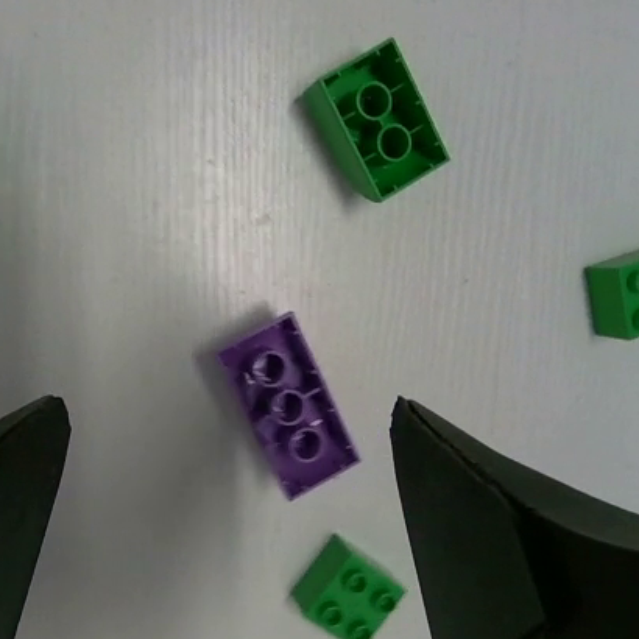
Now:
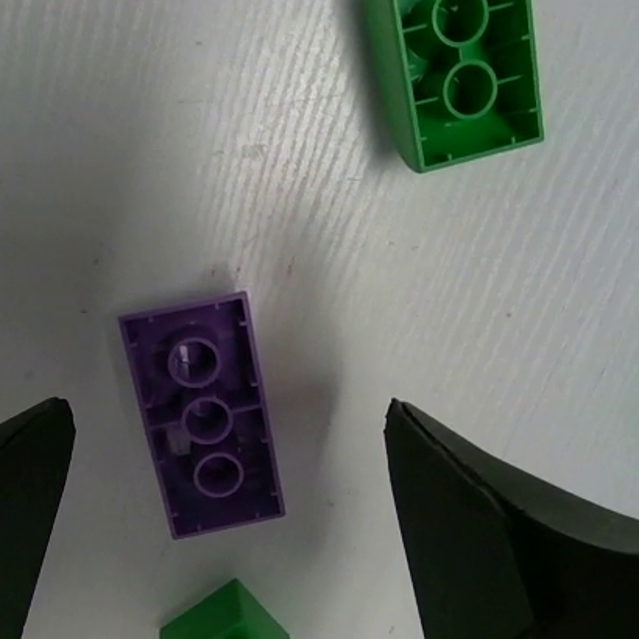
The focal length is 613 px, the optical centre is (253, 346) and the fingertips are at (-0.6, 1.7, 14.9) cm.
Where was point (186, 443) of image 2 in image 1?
[278, 429]
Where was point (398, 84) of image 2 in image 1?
[348, 152]
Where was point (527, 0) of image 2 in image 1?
[411, 80]
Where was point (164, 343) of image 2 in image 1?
[245, 362]
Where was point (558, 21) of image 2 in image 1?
[434, 80]
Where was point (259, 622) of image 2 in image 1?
[362, 557]
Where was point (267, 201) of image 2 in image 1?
[282, 250]
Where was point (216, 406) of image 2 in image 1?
[291, 396]
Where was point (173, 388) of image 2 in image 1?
[259, 391]
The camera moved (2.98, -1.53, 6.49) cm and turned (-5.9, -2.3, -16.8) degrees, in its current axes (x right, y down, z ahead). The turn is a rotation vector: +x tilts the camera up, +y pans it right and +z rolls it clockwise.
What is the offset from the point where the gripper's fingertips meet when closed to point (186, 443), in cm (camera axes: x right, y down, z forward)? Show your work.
Same point in image 1: (278, 429)
Lens distortion: small
Corrected for the turn = (278, 429) rotated by (5.9, 2.3, 16.8) degrees = (286, 374)
Shift in x = 286 - 186 = 100 px
Pixels from centre = 286 - 253 = 33 px
Depth = (focal length · move right - pixels from centre · move ahead) / shift = (613 · 2.98 - 33 · 6.49) / 100 = (1826.74 - 214.17) / 100 = 1612.57 / 100 = 16.1 cm
Right of the camera = (x - centre x) · depth / focal length = (186 - 253) · 16.1 / 613 = -1.8 cm
Down from the camera = (y - centre y) · depth / focal length = (443 - 346) · 16.1 / 613 = 2.5 cm
From the fingertips = (right, down, depth) - fingertips = (-1.8, 2.5, 16.1) - (-0.6, 1.7, 14.9) = (-1.2, 0.8, 1.2) cm
Between the fingers? maybe
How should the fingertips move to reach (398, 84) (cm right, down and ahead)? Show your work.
Same point in image 1: (348, 152)
Lens distortion: small
Corrected for the turn = (348, 152) rotated by (5.9, 2.3, 16.8) degrees = (441, 121)
Shift in x = 441 - 398 = 43 px
Pixels from centre = 441 - 253 = 188 px
Depth = (focal length · move right - pixels from centre · move ahead) / shift = (613 · 2.98 - 188 · 6.49) / 43 = (1826.74 - 1220.12) / 43 = 606.62 / 43 = 14.1 cm
Right of the camera = (x - centre x) · depth / focal length = (398 - 253) · 14.1 / 613 = 3.3 cm
Down from the camera = (y - centre y) · depth / focal length = (84 - 346) · 14.1 / 613 = -6.0 cm
From the fingertips = (right, down, depth) - fingertips = (3.3, -6.0, 14.1) - (-0.6, 1.7, 14.9) = (3.9, -7.7, -0.8) cm
Between the fingers? no
